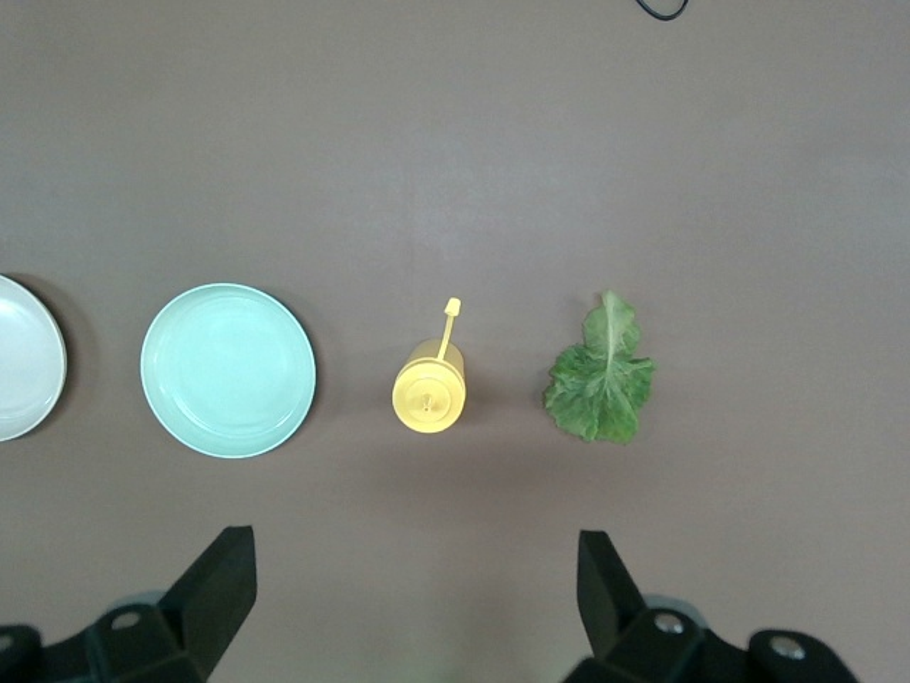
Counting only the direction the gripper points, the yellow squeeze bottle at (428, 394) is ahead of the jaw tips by 297 millimetres.
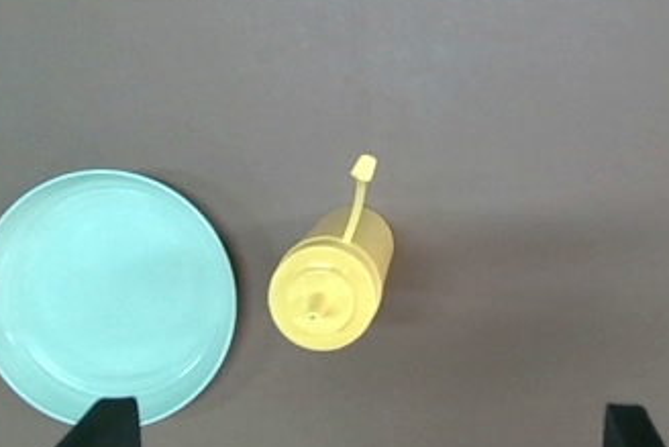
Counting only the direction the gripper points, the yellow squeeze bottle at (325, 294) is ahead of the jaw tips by 270 millimetres.
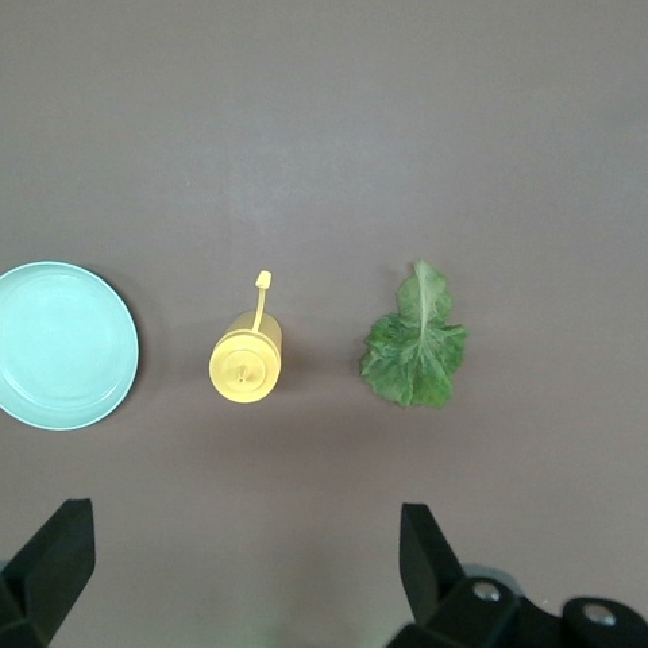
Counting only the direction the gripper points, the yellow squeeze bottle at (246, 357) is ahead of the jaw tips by 286 millimetres.
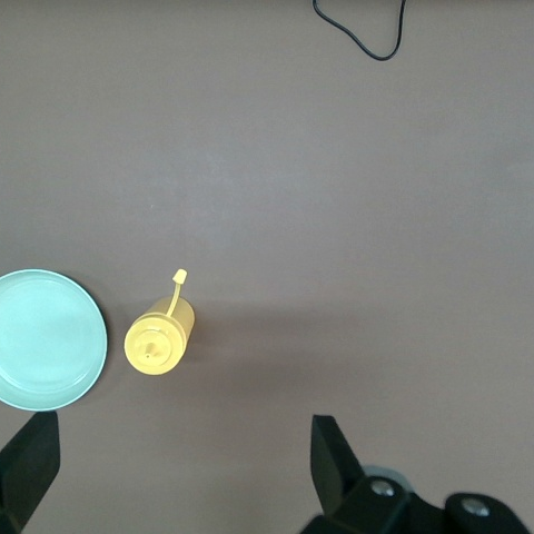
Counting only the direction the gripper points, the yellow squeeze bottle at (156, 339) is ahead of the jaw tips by 272 millimetres.
